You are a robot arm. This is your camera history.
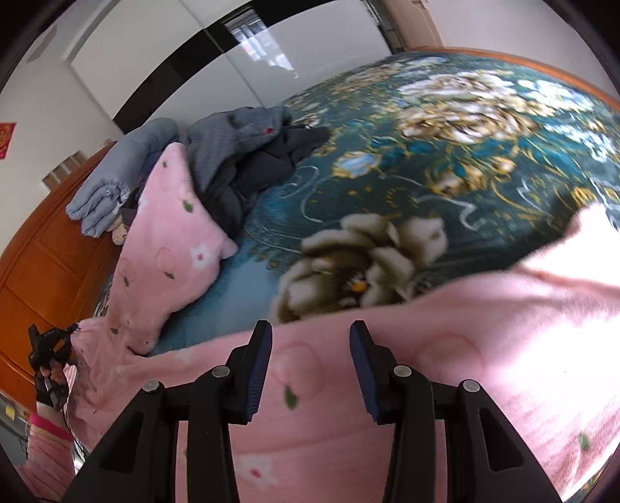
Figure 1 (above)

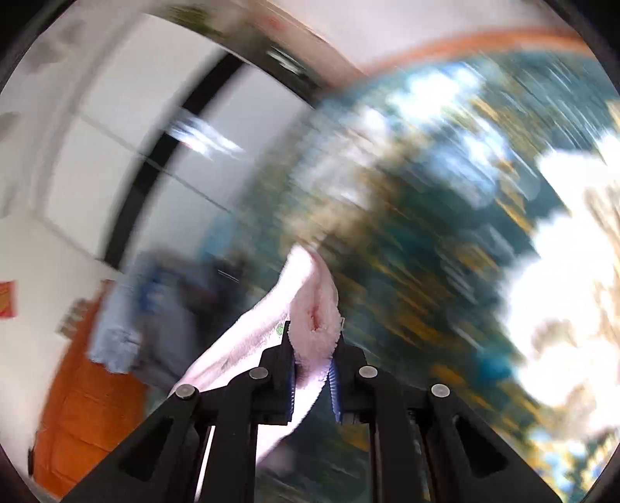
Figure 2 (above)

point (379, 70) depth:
68.3 cm
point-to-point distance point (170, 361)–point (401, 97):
75.1 cm
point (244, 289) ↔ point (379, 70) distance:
95.9 cm
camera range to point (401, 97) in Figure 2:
40.8 cm
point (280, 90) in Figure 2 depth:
141.3 cm
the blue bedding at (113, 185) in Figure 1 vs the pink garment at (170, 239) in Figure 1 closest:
the pink garment
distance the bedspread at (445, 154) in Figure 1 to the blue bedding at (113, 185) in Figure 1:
110.6 cm
